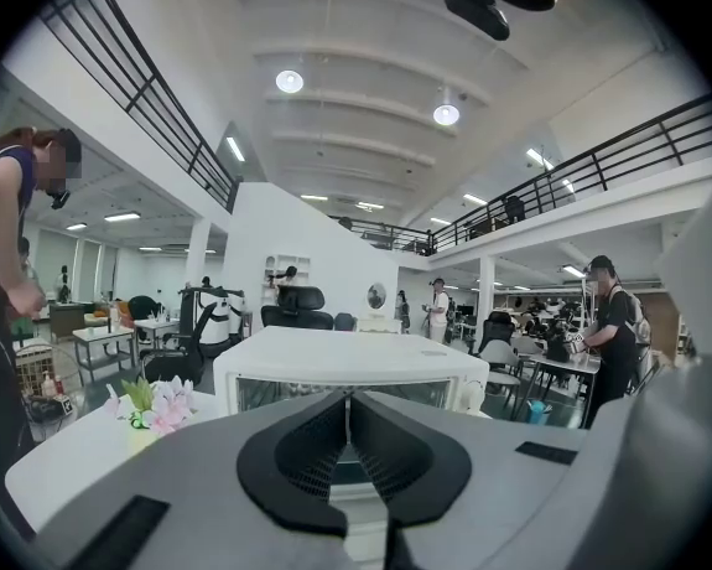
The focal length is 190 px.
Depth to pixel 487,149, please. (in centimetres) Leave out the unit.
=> 363
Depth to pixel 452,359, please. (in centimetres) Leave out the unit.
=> 29
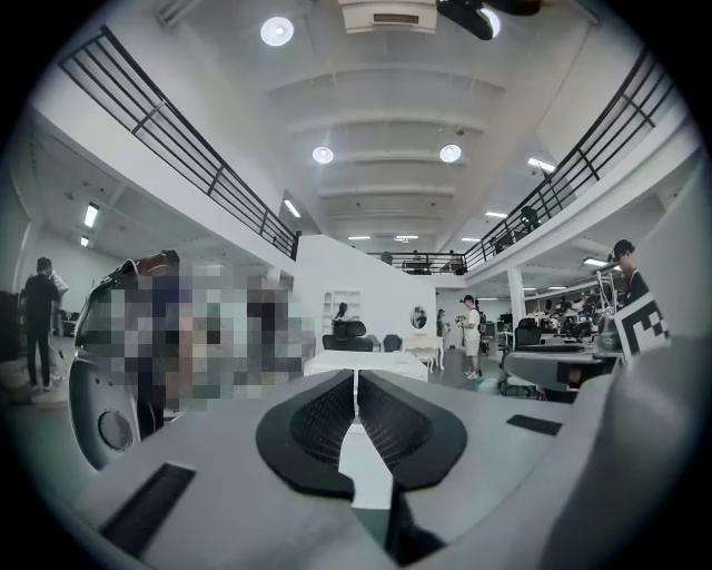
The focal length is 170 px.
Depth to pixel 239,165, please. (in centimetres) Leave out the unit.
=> 272
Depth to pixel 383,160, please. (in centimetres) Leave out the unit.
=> 470
